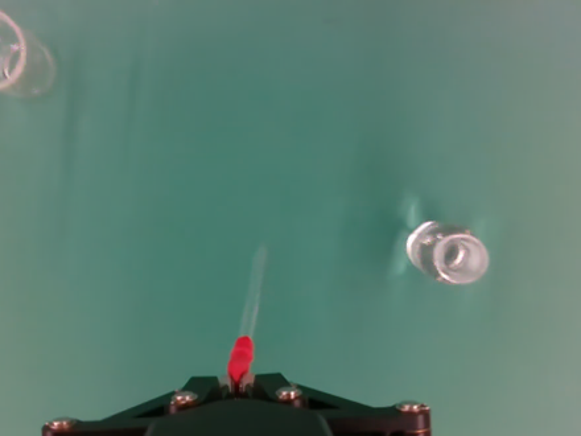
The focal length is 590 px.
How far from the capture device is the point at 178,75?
51.2cm

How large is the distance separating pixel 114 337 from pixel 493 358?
337 mm

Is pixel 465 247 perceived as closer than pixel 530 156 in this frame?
Yes

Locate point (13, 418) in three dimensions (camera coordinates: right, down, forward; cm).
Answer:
(-25.7, 18.6, 53.6)

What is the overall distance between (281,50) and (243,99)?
0.05 m

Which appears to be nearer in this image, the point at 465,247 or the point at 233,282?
the point at 465,247

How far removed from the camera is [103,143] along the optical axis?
1.694 feet

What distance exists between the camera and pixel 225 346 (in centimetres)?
53.3

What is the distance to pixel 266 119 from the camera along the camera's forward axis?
517 millimetres

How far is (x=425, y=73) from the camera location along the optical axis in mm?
515

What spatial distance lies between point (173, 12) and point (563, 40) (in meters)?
0.32

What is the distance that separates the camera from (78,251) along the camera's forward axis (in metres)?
0.52

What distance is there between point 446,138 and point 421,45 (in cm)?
8.0

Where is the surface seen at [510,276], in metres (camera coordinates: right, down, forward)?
(0.188, 0.051, 0.531)

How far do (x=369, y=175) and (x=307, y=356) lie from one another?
16.9cm

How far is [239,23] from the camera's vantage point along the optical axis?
510mm

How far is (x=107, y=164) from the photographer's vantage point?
20.38 inches

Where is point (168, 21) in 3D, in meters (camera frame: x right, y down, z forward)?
(-0.105, -0.168, 0.509)

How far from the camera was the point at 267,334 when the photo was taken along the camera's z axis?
53.3cm

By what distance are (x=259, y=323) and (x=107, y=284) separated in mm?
141
